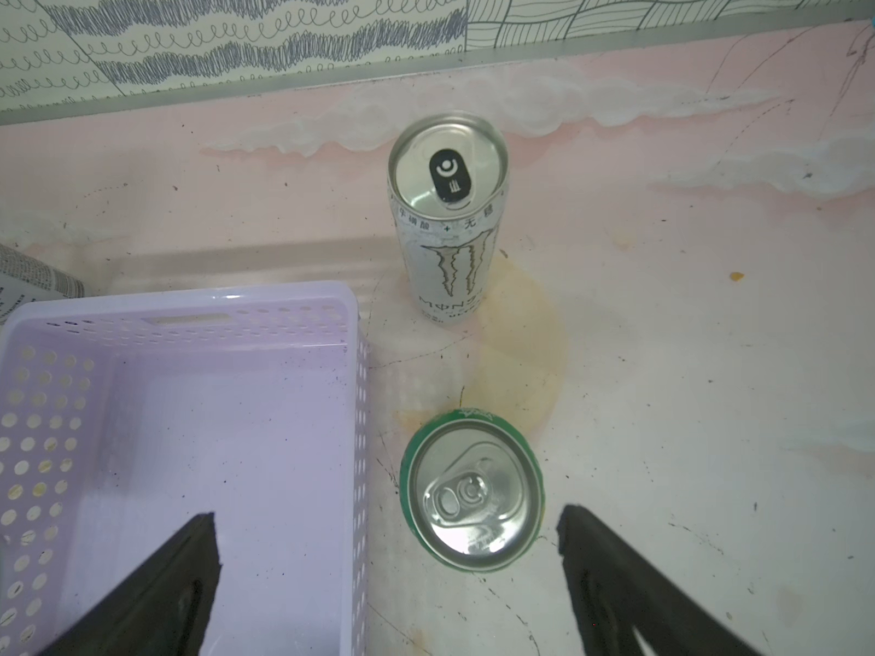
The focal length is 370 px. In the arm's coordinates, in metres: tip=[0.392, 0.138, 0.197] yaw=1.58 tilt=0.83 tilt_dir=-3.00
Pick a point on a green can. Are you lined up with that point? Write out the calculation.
Green can: pixel (469, 481)
Spot straight below the gripper: (410, 506)
Offset right in the image ≈ 0.025 m
Offset up in the image ≈ 0.010 m
Image right, in the arm's axes = (cos(yaw), sin(yaw)) = (cos(1.58), sin(1.58)) = (-0.009, 1.000)
Image up, in the arm's axes = (-sin(yaw), cos(yaw)) = (-1.000, -0.009)
Move = offset right · image right + offset up · image up = 0.025 · (-0.009, 1.000) + 0.010 · (-1.000, -0.009) = (-0.010, 0.025) m
Goal = tip + move = (0.392, 0.138) + (-0.010, 0.025) = (0.382, 0.163) m
Distance to move = √((-0.010)² + 0.025²) = 0.027 m
Lined up (within 0.02 m)? 0.027 ≥ 0.02, so no
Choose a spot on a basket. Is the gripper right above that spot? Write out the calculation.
Basket: pixel (167, 406)
Spot straight below the gripper: (410, 506)
Offset right in the image ≈ -0.213 m
Offset up in the image ≈ 0.058 m
Image right, in the arm's axes = (cos(yaw), sin(yaw)) = (cos(1.58), sin(1.58)) = (-0.009, 1.000)
Image up, in the arm's axes = (-sin(yaw), cos(yaw)) = (-1.000, -0.009)
Move = offset right · image right + offset up · image up = -0.213 · (-0.009, 1.000) + 0.058 · (-1.000, -0.009) = (-0.056, -0.214) m
Goal = tip + move = (0.392, 0.138) + (-0.056, -0.214) = (0.336, -0.076) m
Distance to move = √((-0.056)² + (-0.214)²) = 0.221 m
Lined up (within 0.02 m)? 0.221 ≥ 0.02, so no
